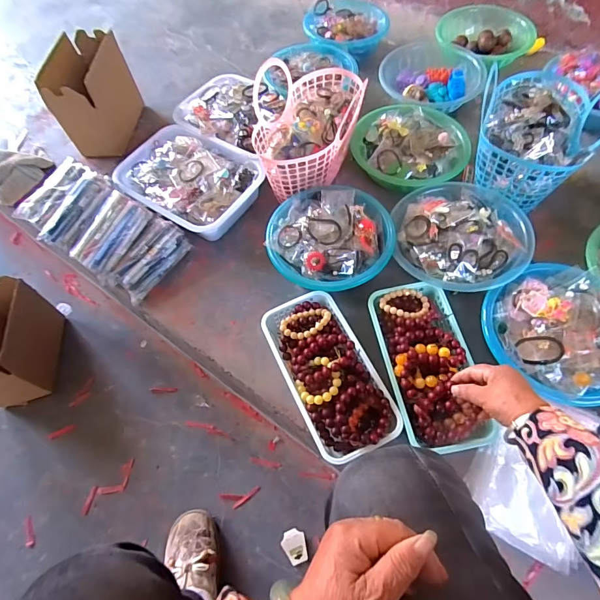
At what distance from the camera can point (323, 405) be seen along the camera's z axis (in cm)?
57.9

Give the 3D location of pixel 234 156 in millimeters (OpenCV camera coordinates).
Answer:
(-138, -303, 816)

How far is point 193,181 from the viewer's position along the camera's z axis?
2.561ft

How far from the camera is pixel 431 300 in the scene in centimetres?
66.0

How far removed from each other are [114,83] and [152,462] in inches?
32.26

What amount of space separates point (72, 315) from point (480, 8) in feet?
4.388

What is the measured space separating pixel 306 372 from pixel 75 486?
538 mm

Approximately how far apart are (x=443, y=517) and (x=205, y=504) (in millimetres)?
546

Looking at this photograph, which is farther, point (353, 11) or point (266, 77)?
point (353, 11)

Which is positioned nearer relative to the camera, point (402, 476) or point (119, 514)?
point (402, 476)

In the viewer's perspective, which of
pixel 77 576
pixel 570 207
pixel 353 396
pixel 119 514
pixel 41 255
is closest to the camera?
pixel 77 576

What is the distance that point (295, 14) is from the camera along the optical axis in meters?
1.236

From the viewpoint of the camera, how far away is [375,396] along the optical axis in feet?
1.868

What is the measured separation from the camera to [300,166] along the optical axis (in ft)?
2.243

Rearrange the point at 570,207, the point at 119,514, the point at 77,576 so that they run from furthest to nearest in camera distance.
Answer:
the point at 570,207, the point at 119,514, the point at 77,576

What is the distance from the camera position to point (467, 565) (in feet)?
1.067

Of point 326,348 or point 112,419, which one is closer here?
point 326,348

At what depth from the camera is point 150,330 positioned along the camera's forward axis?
913 mm

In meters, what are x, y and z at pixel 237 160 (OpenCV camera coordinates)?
(-0.132, -0.291, 0.809)

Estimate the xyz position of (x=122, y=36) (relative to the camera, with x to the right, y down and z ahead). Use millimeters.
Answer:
(-541, -803, 1178)

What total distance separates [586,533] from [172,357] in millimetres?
762

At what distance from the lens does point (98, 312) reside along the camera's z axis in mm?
940

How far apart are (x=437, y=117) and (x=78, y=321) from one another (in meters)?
0.946
